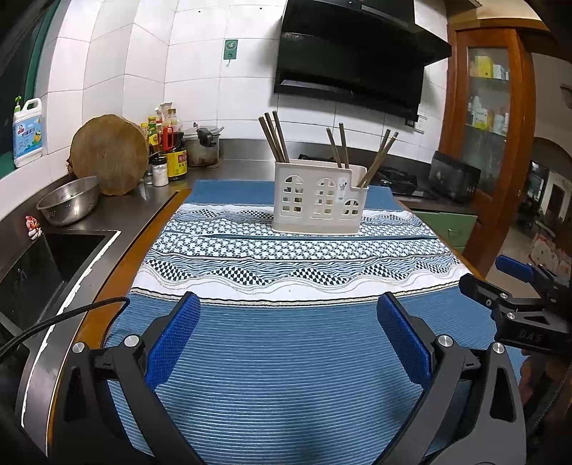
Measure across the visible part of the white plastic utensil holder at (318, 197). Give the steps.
Physical span ≈ 18.7 cm
Opposite edges: (274, 195), (365, 200)
Apparent span = √((365 − 274)² + (200 − 195)²) = 91 px
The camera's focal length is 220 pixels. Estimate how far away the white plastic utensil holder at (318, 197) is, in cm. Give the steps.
Distance = focal length × physical span / apparent span = 220 × 18.7 / 91 = 45.2 cm
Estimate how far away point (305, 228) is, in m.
0.453
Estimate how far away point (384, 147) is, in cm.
34.8
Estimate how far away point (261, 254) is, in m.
0.393
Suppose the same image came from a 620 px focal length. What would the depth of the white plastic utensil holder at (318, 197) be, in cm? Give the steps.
Distance = focal length × physical span / apparent span = 620 × 18.7 / 91 = 127.4 cm
